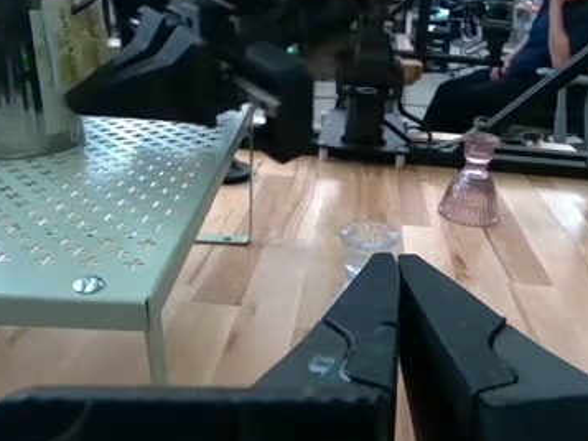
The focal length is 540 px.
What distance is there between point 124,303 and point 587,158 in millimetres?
892

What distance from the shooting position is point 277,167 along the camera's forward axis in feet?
2.53

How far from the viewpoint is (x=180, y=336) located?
15.63 inches

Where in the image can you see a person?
(564,10)

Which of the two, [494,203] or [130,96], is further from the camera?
[494,203]

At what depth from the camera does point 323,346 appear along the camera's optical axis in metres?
0.07

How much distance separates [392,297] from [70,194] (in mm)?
214

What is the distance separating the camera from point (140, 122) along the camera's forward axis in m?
0.37

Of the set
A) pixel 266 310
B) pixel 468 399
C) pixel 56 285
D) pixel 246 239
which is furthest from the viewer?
pixel 246 239

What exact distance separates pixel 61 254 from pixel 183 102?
0.463 feet

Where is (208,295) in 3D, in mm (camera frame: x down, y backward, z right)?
(60, -445, -68)

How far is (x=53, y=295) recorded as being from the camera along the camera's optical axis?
7.57 inches

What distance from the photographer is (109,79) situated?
1.014 feet

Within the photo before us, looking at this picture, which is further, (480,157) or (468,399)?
(480,157)

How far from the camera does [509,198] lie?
73.7cm

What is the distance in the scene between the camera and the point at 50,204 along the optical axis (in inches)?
9.85

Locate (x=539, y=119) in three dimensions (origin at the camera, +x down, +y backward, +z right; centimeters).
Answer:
(-18.7, -94.0, 45.5)

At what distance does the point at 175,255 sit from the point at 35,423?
0.19 m
